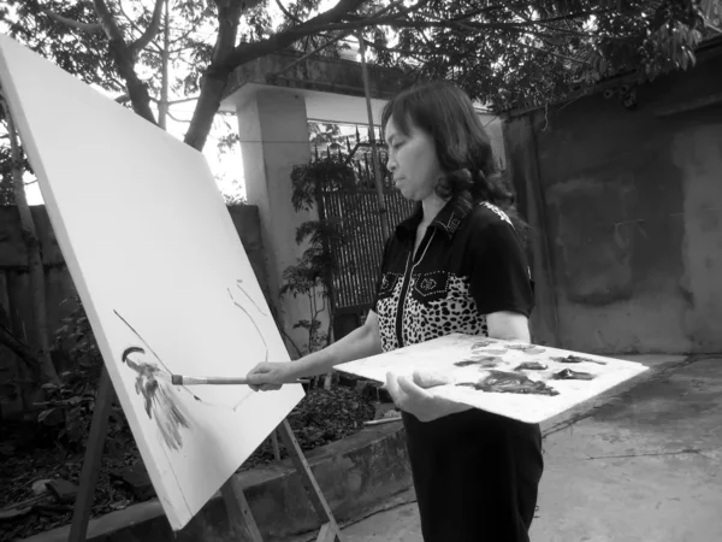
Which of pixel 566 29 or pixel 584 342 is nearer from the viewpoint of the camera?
pixel 566 29

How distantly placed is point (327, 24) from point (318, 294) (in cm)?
228

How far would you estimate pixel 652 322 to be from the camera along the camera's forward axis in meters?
4.84

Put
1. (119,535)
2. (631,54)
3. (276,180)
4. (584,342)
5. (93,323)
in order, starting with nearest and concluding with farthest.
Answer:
(93,323)
(119,535)
(631,54)
(276,180)
(584,342)

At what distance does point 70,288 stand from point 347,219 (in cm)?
207

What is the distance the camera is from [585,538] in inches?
79.5

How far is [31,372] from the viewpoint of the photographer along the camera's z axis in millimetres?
2979

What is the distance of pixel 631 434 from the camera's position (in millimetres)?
3113

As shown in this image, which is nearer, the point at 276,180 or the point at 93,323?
the point at 93,323

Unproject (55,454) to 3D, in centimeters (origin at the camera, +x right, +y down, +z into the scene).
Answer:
(-147, 89, 272)

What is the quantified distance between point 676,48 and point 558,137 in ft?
8.85

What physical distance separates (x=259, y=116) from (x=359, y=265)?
4.65 feet

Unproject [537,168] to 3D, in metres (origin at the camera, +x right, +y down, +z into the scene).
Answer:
(1.69, -0.99, 5.39)

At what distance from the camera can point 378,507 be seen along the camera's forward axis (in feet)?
7.95

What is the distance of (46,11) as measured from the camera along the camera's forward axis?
2818 millimetres

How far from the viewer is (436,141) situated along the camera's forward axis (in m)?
1.05

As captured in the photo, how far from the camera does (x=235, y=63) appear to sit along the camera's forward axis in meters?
2.57

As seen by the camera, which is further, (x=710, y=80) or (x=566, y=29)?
(x=710, y=80)

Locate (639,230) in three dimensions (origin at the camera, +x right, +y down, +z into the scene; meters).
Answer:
(2.40, -0.35, 4.86)

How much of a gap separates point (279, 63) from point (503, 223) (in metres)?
3.72

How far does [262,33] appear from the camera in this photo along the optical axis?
3.62 meters

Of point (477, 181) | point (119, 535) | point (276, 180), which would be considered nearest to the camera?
point (477, 181)

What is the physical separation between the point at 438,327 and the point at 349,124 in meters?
5.42
